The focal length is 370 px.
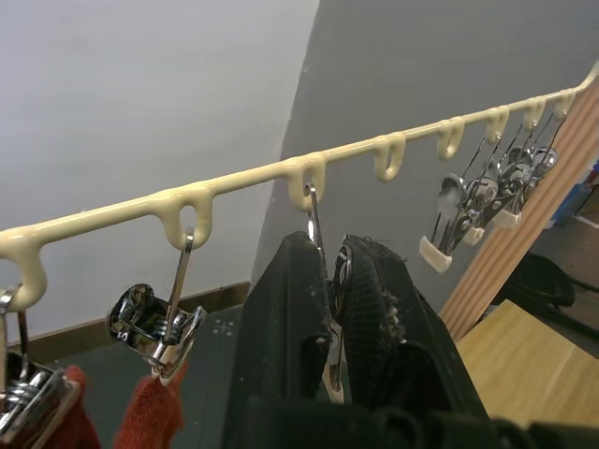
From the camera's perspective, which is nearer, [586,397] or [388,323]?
[388,323]

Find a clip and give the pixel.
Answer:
(329, 360)

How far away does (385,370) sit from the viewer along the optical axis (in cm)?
6.4

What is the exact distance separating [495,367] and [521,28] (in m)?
0.410

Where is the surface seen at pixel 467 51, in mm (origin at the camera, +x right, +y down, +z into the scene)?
(239, -246, 520)

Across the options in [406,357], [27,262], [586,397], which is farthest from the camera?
[586,397]

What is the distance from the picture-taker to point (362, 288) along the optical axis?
0.078 m

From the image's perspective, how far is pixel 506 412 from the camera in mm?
381

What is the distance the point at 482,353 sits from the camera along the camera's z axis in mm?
440

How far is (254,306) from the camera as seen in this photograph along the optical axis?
73 mm

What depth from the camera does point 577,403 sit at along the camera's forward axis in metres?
0.396

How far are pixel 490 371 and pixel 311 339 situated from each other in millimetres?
445

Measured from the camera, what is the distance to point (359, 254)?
0.087m

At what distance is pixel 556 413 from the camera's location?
0.385 metres

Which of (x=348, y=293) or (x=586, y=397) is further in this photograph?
(x=586, y=397)

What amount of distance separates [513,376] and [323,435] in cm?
46.5

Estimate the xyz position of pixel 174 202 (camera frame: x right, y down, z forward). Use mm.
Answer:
(-32, -6, 95)
